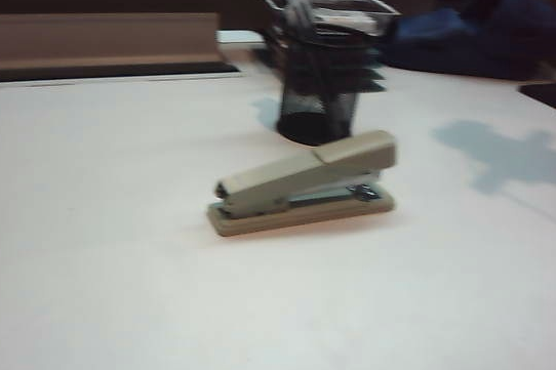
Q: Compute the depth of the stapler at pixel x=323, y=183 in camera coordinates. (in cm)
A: 35.8 cm
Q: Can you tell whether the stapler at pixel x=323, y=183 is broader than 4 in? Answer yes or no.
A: no
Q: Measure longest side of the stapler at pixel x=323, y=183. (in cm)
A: 13.2 cm
